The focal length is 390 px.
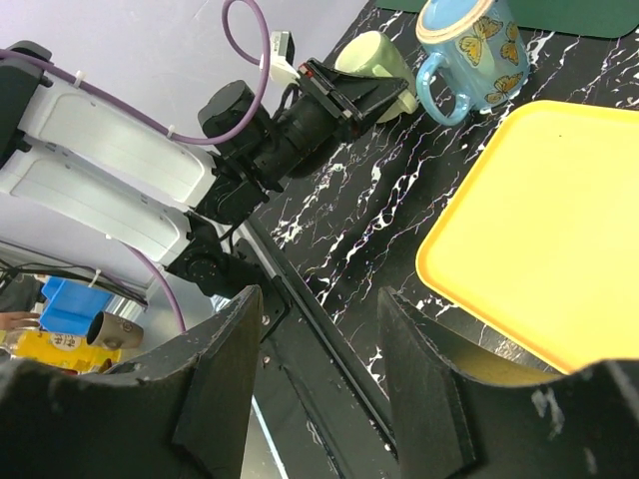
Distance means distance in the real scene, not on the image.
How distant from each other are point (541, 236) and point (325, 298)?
0.837 ft

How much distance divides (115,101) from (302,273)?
303mm

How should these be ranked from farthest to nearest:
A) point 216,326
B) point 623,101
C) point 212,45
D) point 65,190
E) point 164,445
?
1. point 212,45
2. point 65,190
3. point 623,101
4. point 216,326
5. point 164,445

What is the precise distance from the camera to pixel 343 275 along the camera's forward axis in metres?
0.493

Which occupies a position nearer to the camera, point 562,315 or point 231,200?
point 562,315

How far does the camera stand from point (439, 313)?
38.9 cm

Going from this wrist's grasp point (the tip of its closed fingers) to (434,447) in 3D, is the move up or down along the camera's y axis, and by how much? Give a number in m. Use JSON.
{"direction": "down", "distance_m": 0.020}

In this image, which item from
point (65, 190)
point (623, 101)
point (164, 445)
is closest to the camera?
point (164, 445)

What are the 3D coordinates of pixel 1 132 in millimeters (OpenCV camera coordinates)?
(-267, -92, 320)

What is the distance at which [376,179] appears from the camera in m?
0.523

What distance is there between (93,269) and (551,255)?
80.9cm

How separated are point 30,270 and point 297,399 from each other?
1.910 feet

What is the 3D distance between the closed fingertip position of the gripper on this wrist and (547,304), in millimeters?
260

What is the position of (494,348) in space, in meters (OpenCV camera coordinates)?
(0.151, 0.092, 0.342)

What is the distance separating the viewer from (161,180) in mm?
412

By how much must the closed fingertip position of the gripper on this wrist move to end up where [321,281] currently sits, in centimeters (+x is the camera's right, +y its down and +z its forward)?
(0.0, 3.1, 36.6)

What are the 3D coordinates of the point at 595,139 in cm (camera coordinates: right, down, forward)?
(24.8, -9.5, 35.1)

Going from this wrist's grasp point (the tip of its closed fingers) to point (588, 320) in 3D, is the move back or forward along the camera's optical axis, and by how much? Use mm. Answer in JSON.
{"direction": "forward", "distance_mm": 152}

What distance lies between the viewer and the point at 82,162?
1.310 ft

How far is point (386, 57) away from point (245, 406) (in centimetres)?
47.4

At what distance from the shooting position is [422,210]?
452 mm

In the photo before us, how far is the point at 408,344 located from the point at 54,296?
104.9 centimetres

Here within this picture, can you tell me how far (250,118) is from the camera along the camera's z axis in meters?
0.403

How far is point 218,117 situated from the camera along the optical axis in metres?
0.403

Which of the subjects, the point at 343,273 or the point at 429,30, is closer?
the point at 429,30

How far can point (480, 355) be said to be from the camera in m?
0.082

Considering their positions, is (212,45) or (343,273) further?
(212,45)
